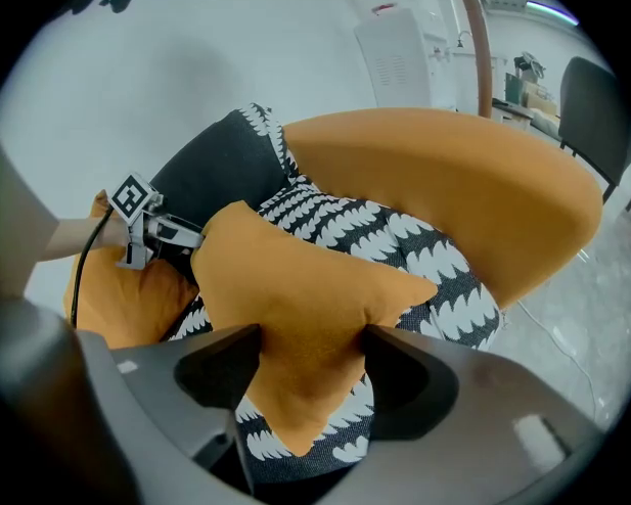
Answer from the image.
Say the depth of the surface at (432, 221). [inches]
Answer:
around 6.8in
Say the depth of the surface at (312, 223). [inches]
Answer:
around 11.7in
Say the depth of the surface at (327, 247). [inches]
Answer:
around 9.3in
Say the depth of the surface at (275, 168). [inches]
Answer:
around 15.5in
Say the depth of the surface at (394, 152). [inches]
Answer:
around 6.2in
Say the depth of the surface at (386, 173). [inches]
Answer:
around 7.5in
